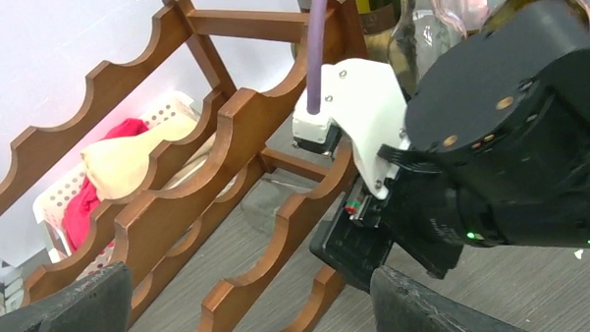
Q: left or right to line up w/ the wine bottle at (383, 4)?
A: right
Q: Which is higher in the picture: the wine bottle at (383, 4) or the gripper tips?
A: the wine bottle at (383, 4)
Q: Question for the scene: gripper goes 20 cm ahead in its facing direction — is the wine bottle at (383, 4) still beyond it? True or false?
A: true
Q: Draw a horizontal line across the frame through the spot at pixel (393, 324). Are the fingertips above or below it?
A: above
